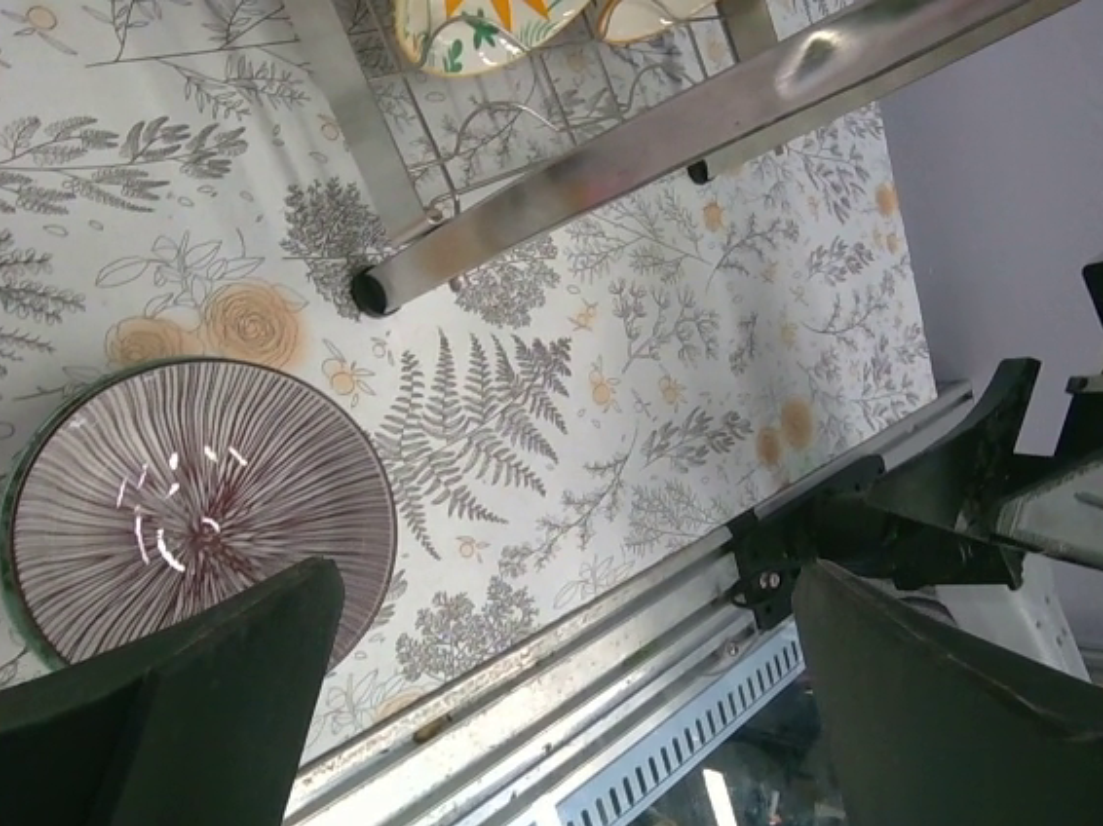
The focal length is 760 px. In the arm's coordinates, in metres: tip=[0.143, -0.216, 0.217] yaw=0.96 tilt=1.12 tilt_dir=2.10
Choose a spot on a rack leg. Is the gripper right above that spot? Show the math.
Rack leg: at (375, 293)
Going straight down, the gripper lands at: (238, 555)
Gap right in the picture: about 0.053 m
Gap up in the picture: about 0.119 m
Picture right, in the arm's axes = (cos(yaw), sin(yaw)) = (cos(0.96), sin(0.96)) = (0.574, 0.819)
Picture up, in the arm's axes = (-sin(yaw), cos(yaw)) = (-0.819, 0.574)
Move = gap right * picture right + gap up * picture up = 0.053 * (0.574, 0.819) + 0.119 * (-0.819, 0.574) = (-0.067, 0.112) m
New position = tip + move = (0.143, -0.216) + (-0.067, 0.112) = (0.076, -0.104) m
Distance to move = sqrt((-0.067)^2 + 0.112^2) = 0.131 m
Lined up (within 0.02 m)? 0.131 >= 0.02, so no
